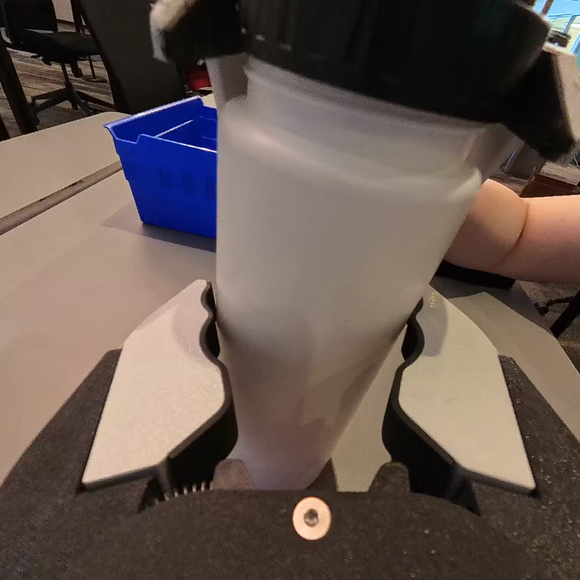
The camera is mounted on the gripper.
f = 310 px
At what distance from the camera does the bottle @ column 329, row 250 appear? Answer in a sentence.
The bottle @ column 329, row 250 has a depth from the camera of 7.3 cm.
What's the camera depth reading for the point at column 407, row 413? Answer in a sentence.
Along the camera's viewing axis, the point at column 407, row 413 is 6.8 cm out.
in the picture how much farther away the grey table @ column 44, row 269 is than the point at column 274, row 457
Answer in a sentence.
The distance from the camera to the grey table @ column 44, row 269 minus the distance to the point at column 274, row 457 comes out to 16.2 cm.
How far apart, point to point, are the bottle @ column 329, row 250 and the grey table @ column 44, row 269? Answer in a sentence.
The bottle @ column 329, row 250 and the grey table @ column 44, row 269 are 32.1 cm apart.
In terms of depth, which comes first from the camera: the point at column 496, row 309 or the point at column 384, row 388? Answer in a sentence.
Of the point at column 496, row 309 and the point at column 384, row 388, the lower depth value goes to the point at column 384, row 388.
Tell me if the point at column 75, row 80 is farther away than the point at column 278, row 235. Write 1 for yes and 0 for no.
1
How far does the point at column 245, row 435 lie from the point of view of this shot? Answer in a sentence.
The range from the camera to the point at column 245, row 435 is 13.6 cm.
